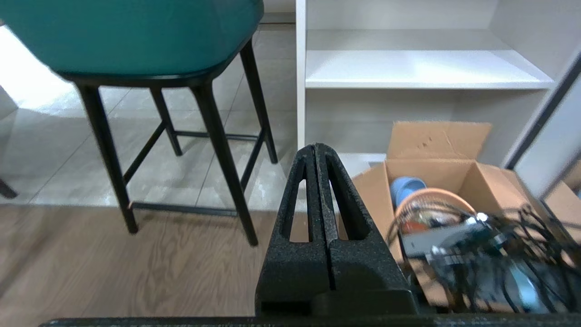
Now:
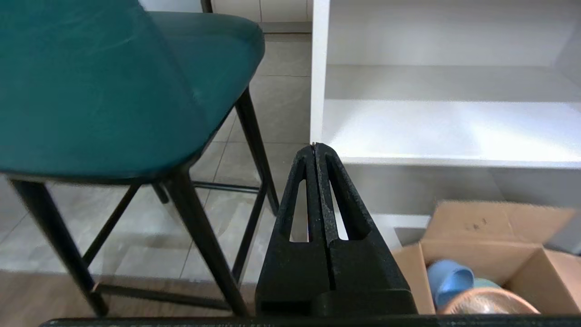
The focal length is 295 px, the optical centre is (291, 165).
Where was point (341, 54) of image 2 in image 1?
[323, 20]
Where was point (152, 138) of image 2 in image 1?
[194, 46]
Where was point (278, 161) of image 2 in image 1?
[275, 124]
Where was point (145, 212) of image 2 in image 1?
[163, 162]
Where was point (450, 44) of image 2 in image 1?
[407, 11]
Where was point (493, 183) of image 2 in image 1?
hidden
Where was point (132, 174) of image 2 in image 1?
[178, 74]
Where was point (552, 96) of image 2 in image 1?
[480, 47]
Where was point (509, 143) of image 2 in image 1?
[441, 73]
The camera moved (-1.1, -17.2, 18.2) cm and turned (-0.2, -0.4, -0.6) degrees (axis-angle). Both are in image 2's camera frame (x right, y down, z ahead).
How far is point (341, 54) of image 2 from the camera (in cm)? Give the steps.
Match in image 1: (323, 20)
Lens distortion: small
Corrected for the turn = (323, 20) rotated by (0.2, 0.4, 0.6) degrees = (327, 19)
Shift in y = 19 - 54 = -35 px
Pixels from centre = 19 - 165 = -146 px
Depth = (focal length × move down - pixels from centre × move ahead) / shift = (295 × (-17.2) - (-146) × 18.2) / (-35) = (-5074 - (-2657.2)) / (-35) = -2416.8 / (-35) = 69.1 cm
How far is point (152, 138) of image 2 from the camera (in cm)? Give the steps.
Match in image 1: (194, 46)
Lens distortion: small
Corrected for the turn = (194, 46) rotated by (0.2, 0.4, 0.6) degrees = (197, 44)
Shift in y = 44 - 138 = -94 px
Pixels from centre = 44 - 165 = -121 px
Depth = (focal length × move down - pixels from centre × move ahead) / shift = (295 × (-17.2) - (-121) × 18.2) / (-94) = (-5074 - (-2202.2)) / (-94) = -2871.8 / (-94) = 30.6 cm
